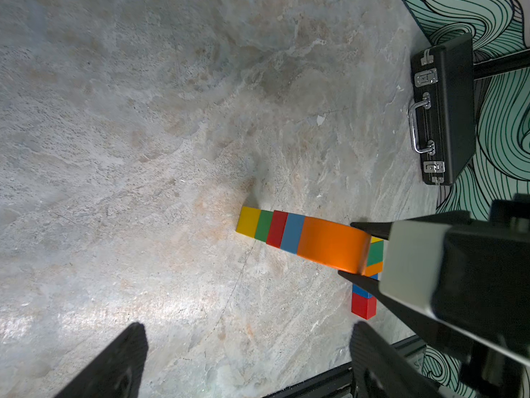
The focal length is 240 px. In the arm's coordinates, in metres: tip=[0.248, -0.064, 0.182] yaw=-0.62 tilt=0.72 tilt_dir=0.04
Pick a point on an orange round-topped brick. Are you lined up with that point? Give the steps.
Orange round-topped brick: at (332, 244)
Spot straight below the gripper: (146, 240)
Error right in the image ≈ 0.107 m
Error up in the image ≈ 0.009 m
Image right, in the arm's axes = (cos(yaw), sin(yaw)) = (cos(-0.62), sin(-0.62)) = (0.814, -0.581)
Image up, in the arm's axes = (-sin(yaw), cos(yaw)) = (0.581, 0.814)
Move = error right * image right + error up * image up = 0.107 * (0.814, -0.581) + 0.009 * (0.581, 0.814) = (0.092, -0.055) m
Target = tip + move = (0.248, -0.064) + (0.092, -0.055) = (0.340, -0.119) m
Length of the move = sqrt(0.092^2 + (-0.055)^2) = 0.107 m
Lined up (within 0.02 m)? 0.107 >= 0.02, so no
